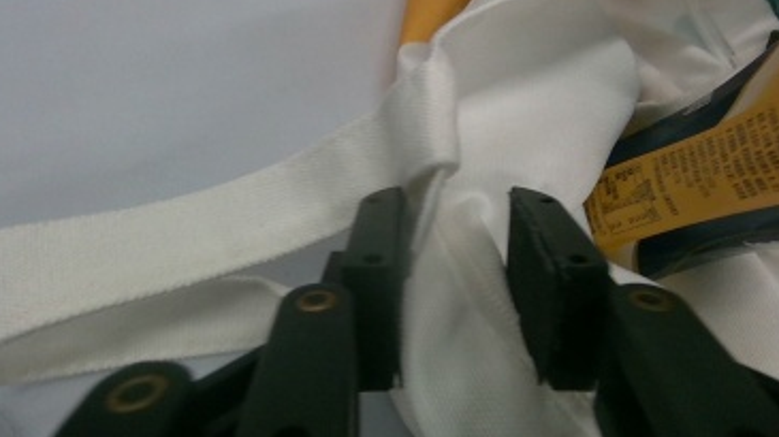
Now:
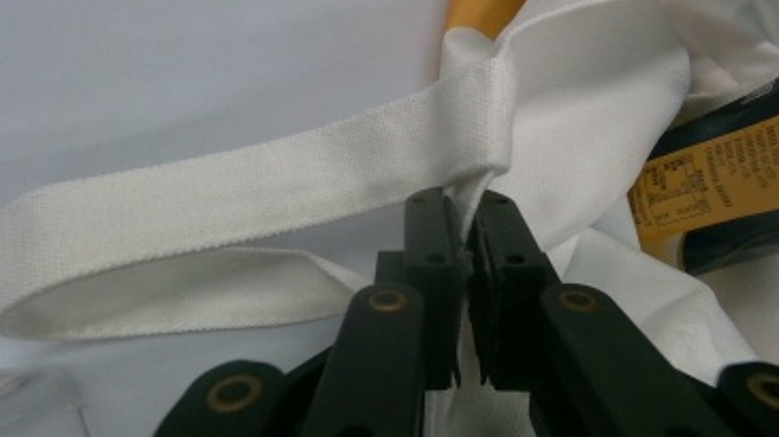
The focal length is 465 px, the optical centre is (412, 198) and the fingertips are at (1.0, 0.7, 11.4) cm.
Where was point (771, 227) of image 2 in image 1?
[716, 233]
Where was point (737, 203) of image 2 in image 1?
[683, 212]
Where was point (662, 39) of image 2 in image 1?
[606, 40]
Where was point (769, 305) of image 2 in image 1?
[723, 306]
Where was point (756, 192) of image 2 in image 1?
[699, 201]
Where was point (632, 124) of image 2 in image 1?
[587, 124]
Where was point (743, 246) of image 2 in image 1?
[694, 251]
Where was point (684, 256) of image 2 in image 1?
[639, 263]
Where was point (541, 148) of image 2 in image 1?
[498, 146]
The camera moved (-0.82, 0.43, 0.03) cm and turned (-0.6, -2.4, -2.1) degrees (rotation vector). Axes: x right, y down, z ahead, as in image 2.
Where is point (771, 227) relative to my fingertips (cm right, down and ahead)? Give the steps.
Same point in image 1: (716, 233)
Lens distortion: small
Corrected for the turn = (716, 233) rotated by (0.6, 2.4, 2.1) degrees = (743, 241)
Shift in x = 743 − 771 = -28 px
Pixels from centre = 743 − 412 = 331 px
Depth = (focal length × move right − pixels from centre × move ahead) / shift = (465 × (-0.82) − 331 × 0.03) / (-28) = (-381.3 − 9.93) / (-28) = -391.23 / (-28) = 14.0 cm
Right of the camera ≈ 11.0 cm
Down from the camera ≈ 0.9 cm
From the fingertips = (right, down, depth) − fingertips = (11.0, 0.9, 14.0) − (1.0, 0.7, 11.4) = (10.0, 0.2, 2.6) cm
Is that point where the fingertips would close? no
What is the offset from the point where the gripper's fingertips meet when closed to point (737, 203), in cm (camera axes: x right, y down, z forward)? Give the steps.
Same point in image 1: (683, 212)
Lens distortion: small
Corrected for the turn = (683, 212) rotated by (0.6, 2.4, 2.1) degrees = (709, 218)
Shift in x = 709 − 737 = -28 px
Pixels from centre = 709 − 412 = 297 px
Depth = (focal length × move right − pixels from centre × move ahead) / shift = (465 × (-0.82) − 297 × 0.03) / (-28) = (-381.3 − 8.91) / (-28) = -390.21 / (-28) = 13.9 cm
Right of the camera = (x − centre x) × depth / focal length = (737 − 412) × 13.9 / 465 = 9.7 cm
Down from the camera = (y − centre y) × depth / focal length = (203 − 198) × 13.9 / 465 = 0.1 cm
From the fingertips = (right, down, depth) − fingertips = (9.7, 0.1, 13.9) − (1.0, 0.7, 11.4) = (8.7, -0.6, 2.5) cm
Is that point where the fingertips would close? no
